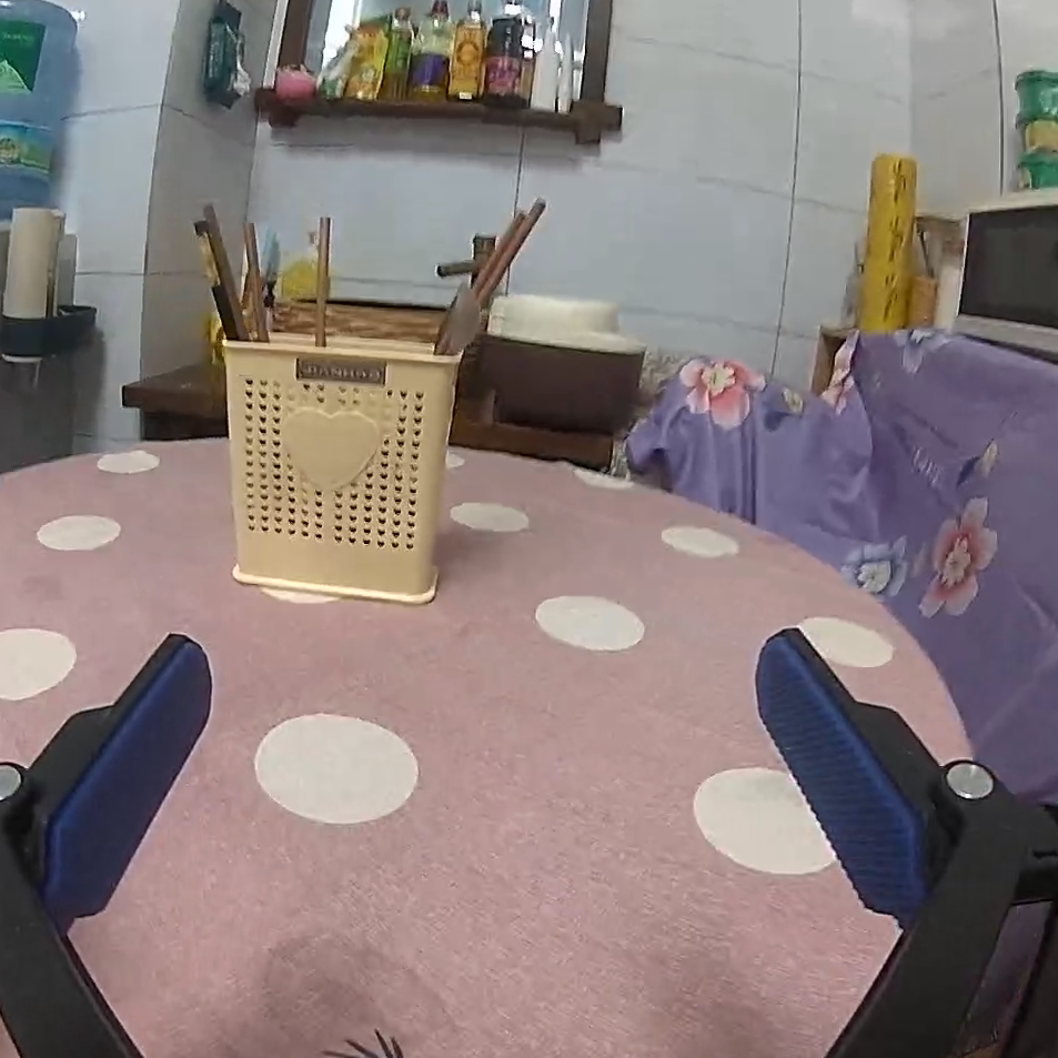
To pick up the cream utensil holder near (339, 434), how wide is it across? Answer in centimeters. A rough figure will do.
My estimate is 13 centimeters.
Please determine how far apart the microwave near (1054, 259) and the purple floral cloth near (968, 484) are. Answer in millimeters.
I'd say 361 millimeters.
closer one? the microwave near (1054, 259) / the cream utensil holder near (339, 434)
The cream utensil holder is closer to the camera.
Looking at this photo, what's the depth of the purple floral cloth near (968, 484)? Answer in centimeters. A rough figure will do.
About 72 centimeters from the camera.
